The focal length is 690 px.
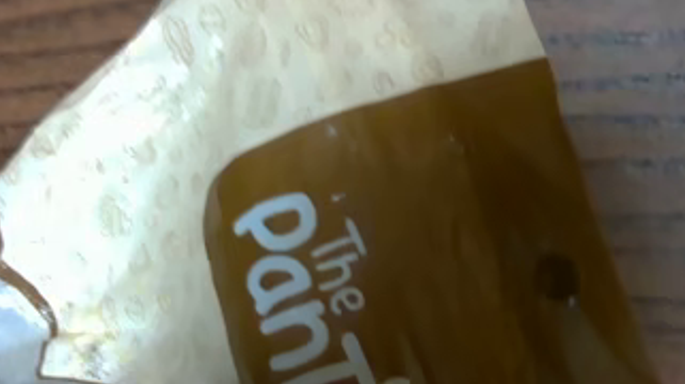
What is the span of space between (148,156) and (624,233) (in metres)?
0.083

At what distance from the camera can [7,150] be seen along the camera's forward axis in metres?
0.155

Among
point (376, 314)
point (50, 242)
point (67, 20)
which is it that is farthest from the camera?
point (67, 20)

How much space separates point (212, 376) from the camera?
0.355ft

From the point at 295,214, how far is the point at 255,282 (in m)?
0.012

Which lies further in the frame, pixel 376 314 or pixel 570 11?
pixel 570 11

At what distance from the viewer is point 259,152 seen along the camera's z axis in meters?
0.108

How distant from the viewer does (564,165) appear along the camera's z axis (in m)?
0.116

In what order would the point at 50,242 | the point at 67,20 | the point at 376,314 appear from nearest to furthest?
the point at 376,314
the point at 50,242
the point at 67,20

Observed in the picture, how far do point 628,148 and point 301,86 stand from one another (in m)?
0.057

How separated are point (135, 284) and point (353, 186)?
0.136 feet

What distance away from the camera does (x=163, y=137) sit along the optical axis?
0.116m

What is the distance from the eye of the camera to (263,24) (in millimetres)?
112

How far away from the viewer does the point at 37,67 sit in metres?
0.152

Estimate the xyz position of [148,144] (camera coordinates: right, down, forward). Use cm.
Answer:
(-3.3, -0.8, 11.6)

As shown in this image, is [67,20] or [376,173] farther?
[67,20]

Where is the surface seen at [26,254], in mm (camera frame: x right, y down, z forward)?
(-57, 11, 123)

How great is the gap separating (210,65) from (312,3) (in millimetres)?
19

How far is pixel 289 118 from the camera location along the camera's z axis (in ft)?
0.354

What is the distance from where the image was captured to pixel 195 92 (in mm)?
114

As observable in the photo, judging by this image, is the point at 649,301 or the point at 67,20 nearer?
the point at 649,301

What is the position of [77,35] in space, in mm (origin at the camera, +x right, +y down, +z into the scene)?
(-57, -33, 149)

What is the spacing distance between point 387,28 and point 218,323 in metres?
0.054
